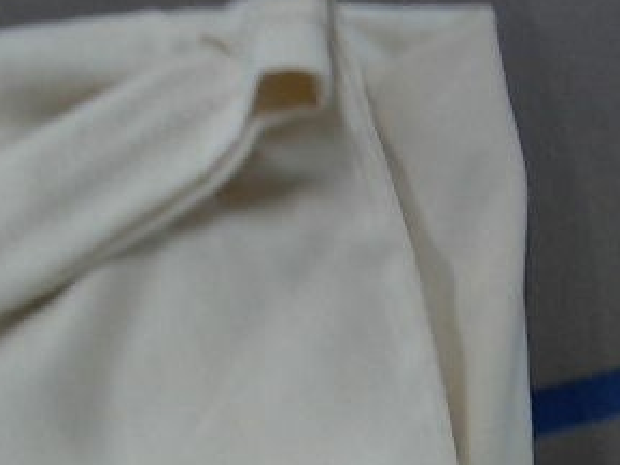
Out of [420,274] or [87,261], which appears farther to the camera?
[87,261]

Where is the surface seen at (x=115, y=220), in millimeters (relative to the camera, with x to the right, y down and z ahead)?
(-46, -3, 236)

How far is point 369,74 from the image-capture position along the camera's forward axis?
0.219 m

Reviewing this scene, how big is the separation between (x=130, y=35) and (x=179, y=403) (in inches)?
3.44

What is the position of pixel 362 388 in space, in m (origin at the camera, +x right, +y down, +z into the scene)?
(0.012, 0.034, 0.217)

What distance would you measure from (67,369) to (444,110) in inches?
4.23

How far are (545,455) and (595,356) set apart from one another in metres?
0.024

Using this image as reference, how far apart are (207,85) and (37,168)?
0.162 ft

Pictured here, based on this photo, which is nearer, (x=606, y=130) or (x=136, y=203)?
(x=606, y=130)

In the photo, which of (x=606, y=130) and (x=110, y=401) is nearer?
(x=606, y=130)

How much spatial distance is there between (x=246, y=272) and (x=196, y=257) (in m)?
0.013

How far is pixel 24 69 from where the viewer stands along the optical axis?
247 millimetres

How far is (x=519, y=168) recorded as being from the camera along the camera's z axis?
0.697ft

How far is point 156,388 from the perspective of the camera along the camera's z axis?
22.9 cm

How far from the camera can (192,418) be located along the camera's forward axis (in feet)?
0.750

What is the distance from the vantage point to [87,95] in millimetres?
241

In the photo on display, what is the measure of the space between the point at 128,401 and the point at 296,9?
0.321ft

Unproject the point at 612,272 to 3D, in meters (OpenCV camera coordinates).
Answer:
(0.064, 0.008, 0.211)

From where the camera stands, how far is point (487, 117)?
0.213 meters

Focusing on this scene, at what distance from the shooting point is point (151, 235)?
23.2 cm

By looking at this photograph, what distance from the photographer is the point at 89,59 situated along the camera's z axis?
0.790 feet
